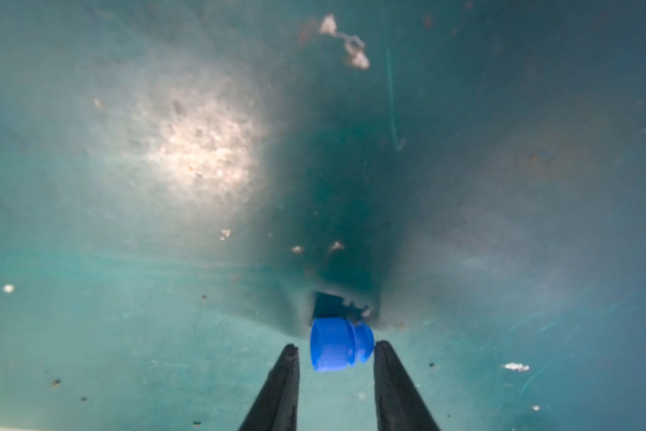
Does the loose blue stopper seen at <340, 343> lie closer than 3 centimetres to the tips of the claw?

Yep.

